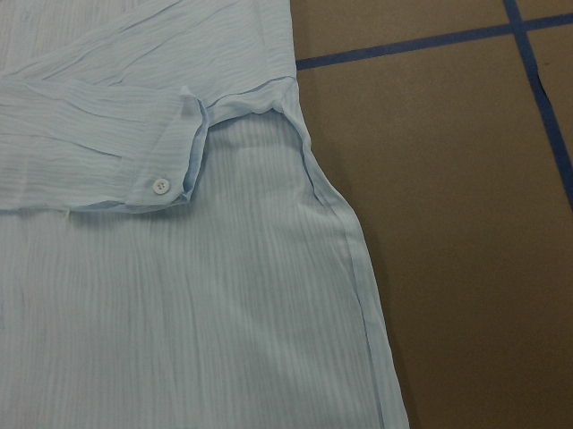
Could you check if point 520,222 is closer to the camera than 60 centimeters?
Yes.
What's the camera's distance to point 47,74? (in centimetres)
Approximately 38.0 centimeters.
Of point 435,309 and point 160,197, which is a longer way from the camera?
Point 160,197.
